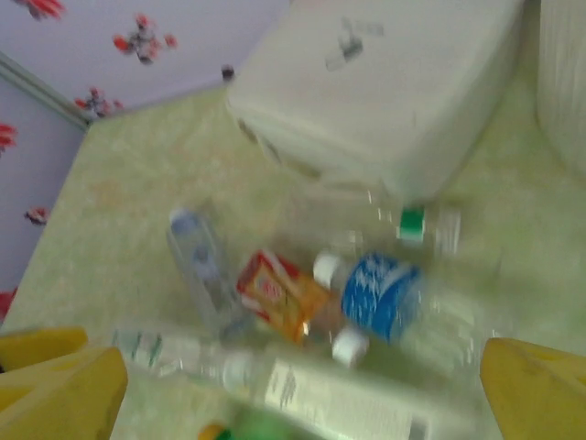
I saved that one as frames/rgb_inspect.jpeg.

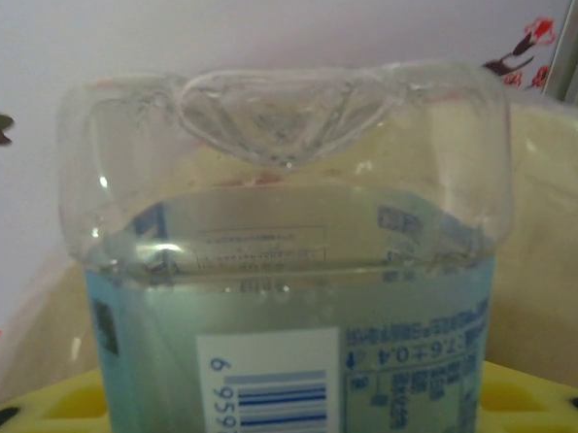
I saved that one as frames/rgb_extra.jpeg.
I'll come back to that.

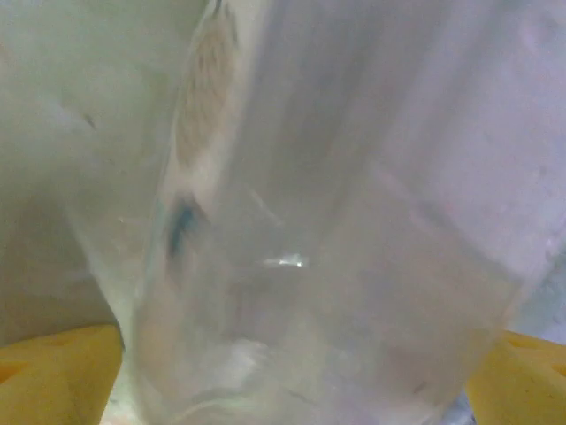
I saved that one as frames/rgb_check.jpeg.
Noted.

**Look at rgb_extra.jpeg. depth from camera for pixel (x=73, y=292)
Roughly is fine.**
Roughly 16 centimetres from the viewpoint.

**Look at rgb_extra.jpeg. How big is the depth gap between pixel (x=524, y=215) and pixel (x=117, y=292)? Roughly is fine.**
Something like 14 centimetres.

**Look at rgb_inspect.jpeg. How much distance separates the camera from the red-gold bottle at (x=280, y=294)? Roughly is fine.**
It's 32 centimetres away.

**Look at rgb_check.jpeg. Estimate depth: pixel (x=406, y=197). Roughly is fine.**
Approximately 13 centimetres.

